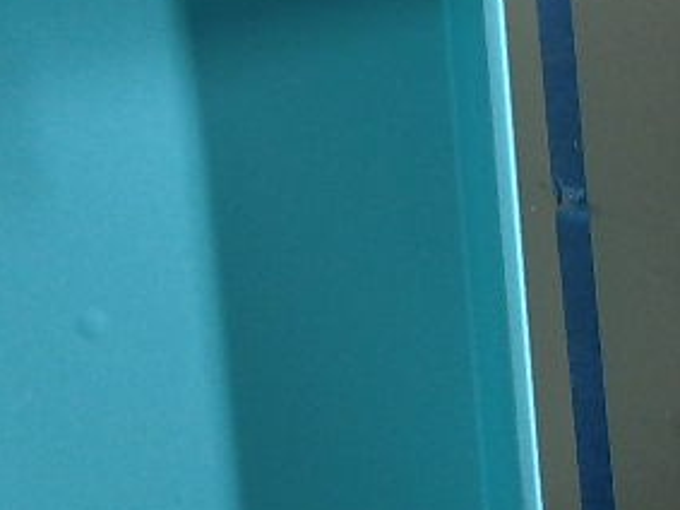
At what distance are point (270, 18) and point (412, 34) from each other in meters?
0.041

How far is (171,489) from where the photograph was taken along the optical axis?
1.141 feet

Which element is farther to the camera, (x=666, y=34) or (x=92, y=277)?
(x=92, y=277)

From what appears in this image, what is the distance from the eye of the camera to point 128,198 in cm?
33.4

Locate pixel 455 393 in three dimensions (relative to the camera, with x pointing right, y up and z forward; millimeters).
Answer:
(34, -41, 335)

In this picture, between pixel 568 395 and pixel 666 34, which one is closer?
pixel 666 34

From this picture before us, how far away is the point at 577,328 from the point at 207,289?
11.0 centimetres

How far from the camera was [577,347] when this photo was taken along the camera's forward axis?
0.330 meters

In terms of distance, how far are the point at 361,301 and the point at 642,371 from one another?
86mm

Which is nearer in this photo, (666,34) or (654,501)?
(666,34)

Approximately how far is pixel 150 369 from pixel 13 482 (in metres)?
0.054

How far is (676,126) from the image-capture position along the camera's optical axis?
316 millimetres

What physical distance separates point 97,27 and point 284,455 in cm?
13.7

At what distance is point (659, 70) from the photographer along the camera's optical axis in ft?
1.030

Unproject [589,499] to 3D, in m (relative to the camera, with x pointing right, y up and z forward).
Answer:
(0.075, -0.073, 0.337)

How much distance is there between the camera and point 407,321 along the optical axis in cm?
33.3

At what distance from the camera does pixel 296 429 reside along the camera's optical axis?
0.341 m

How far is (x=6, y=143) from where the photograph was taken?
33.4 cm

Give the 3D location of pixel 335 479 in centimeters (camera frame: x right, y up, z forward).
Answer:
(-0.1, -6.7, 34.3)

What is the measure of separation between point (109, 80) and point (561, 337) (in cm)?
15.2

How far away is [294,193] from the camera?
329mm
